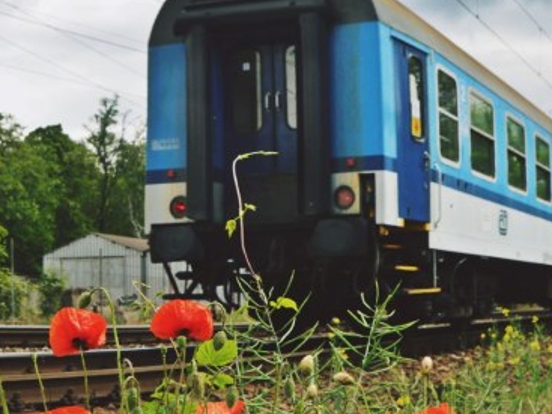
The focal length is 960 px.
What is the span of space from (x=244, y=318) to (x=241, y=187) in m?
5.92

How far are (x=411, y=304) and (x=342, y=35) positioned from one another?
8.84 ft

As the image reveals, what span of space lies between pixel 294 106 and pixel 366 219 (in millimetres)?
1333

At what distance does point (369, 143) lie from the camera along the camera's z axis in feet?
26.5

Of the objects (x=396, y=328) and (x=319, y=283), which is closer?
(x=396, y=328)

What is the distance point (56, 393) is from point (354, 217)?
3343 mm

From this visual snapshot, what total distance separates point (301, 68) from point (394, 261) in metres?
1.93

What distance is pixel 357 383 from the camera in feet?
6.17

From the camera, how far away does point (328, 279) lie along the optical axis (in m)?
8.76

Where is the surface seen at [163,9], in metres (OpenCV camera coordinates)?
(-1.06, -1.86, 8.93)

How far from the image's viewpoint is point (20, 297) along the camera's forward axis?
23.9 m

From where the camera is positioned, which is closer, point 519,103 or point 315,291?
point 315,291

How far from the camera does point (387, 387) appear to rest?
2.45 meters

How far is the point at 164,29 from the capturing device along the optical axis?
29.2 ft

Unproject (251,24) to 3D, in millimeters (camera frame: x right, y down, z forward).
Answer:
(-217, -1631, 8567)

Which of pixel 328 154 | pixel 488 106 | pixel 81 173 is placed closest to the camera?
pixel 328 154

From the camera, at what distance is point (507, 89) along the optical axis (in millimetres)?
12228

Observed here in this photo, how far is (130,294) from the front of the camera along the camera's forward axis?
34.2 meters

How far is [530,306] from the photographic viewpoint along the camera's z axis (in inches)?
941

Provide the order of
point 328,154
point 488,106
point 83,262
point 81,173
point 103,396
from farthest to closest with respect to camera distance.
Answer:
1. point 81,173
2. point 83,262
3. point 488,106
4. point 328,154
5. point 103,396

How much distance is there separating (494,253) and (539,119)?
3.49m

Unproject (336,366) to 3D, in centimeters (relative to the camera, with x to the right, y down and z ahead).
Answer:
(14, 39, 235)

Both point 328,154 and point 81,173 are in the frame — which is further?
point 81,173
